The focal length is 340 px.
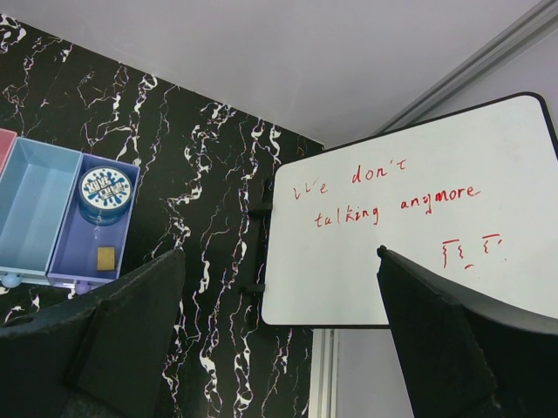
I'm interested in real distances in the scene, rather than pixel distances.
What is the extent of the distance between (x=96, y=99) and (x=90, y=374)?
0.595 m

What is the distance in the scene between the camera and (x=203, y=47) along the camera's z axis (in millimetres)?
555

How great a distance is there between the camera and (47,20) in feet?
1.775

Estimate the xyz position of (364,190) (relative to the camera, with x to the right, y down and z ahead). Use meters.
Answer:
(0.126, -0.034, 0.522)

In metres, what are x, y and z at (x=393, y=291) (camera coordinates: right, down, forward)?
(0.042, 0.030, 0.129)

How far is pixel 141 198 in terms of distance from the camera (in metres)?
0.541

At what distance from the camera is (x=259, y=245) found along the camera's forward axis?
0.607 m

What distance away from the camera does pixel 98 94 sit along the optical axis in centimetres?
56.6

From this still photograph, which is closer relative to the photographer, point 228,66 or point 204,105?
point 228,66

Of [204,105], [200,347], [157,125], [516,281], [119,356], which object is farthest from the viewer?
[204,105]

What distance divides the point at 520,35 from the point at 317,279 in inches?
17.06

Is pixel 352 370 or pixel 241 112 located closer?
pixel 352 370

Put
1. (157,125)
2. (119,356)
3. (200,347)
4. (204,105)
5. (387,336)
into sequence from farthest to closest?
1. (204,105)
2. (157,125)
3. (387,336)
4. (200,347)
5. (119,356)

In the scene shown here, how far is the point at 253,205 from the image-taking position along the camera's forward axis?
0.628 meters

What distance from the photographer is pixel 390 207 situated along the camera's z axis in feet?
1.596

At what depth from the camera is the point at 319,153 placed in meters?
0.603

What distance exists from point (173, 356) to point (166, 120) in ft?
1.290

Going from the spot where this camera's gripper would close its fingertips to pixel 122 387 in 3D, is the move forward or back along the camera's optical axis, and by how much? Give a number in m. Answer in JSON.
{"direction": "back", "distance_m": 0.056}

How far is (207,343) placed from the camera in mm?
512

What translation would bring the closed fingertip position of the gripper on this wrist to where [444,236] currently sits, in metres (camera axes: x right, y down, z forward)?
(0.205, 0.011, 0.279)

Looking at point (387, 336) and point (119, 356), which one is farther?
point (387, 336)

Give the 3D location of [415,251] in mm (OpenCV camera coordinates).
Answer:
(173, 50, 442)

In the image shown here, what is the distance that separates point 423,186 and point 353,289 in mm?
172

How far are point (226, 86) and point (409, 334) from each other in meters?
0.606

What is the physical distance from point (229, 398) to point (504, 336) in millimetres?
515

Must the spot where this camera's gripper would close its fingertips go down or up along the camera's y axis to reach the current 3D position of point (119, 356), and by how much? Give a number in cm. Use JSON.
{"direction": "down", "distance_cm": 2.0}

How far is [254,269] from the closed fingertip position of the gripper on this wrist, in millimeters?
447
